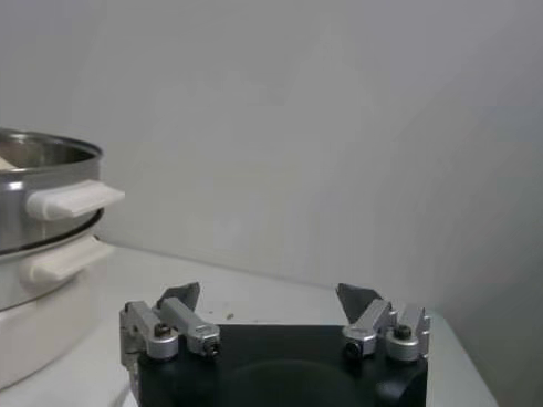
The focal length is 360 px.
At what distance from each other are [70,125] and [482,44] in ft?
2.297

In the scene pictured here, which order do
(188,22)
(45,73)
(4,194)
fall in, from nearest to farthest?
(4,194)
(188,22)
(45,73)

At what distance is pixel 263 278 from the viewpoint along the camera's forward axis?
661 millimetres

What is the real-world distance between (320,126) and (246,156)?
13.4 centimetres

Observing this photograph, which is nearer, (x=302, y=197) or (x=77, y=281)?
(x=77, y=281)

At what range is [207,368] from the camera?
0.135 metres

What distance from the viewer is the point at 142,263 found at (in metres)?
0.641

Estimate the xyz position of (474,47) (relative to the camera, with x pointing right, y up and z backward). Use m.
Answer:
(0.292, 0.225, -0.534)

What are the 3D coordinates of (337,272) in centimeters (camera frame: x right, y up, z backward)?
(11.6, -12.2, -64.5)

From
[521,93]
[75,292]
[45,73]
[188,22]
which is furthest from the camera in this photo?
[45,73]

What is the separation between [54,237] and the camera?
0.335 meters

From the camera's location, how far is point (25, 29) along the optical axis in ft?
2.085

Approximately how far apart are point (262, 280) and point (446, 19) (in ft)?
1.634

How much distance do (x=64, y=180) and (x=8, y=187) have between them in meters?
0.052

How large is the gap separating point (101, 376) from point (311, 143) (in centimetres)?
43.9

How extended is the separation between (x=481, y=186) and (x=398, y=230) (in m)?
0.139

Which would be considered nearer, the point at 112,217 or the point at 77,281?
the point at 77,281

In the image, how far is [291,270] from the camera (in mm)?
658

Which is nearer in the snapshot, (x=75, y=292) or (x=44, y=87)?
(x=75, y=292)

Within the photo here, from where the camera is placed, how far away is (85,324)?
424 mm

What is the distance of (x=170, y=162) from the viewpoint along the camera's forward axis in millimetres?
646

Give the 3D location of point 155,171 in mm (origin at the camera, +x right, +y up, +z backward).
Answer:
(-214, 58, -655)

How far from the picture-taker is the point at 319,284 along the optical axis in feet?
2.153
